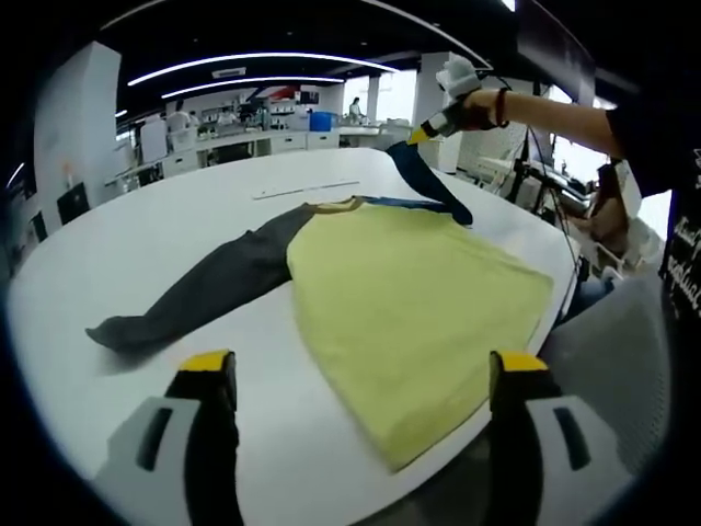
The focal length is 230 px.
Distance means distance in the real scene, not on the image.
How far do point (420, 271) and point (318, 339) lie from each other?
16.9 cm

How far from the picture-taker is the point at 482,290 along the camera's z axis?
11.13 inches

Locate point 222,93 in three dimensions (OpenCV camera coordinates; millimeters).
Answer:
(-3821, -4559, 4356)

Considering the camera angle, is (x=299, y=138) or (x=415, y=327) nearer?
(x=415, y=327)

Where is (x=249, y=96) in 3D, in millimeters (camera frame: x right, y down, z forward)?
(-3148, -4553, 4825)

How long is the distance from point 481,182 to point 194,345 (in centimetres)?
346.1

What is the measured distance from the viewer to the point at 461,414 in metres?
0.148

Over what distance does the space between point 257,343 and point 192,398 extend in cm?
15.3

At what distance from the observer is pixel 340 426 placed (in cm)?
14.2

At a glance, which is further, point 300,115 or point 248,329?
point 300,115

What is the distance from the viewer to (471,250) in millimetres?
366

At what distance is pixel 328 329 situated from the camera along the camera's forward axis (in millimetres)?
220

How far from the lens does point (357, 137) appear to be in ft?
10.503

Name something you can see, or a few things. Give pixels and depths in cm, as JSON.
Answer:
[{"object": "white table", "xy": [164, 230], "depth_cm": 36.0}, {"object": "yellow shirt", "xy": [411, 318], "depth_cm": 24.0}, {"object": "blue sleeve", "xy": [429, 184], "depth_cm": 42.0}, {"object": "gray sleeve", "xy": [192, 296], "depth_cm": 22.8}]

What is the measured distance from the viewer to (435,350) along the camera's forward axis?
20.6cm

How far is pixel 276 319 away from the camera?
226mm

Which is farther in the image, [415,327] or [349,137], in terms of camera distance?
[349,137]

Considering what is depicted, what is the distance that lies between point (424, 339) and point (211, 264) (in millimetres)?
291
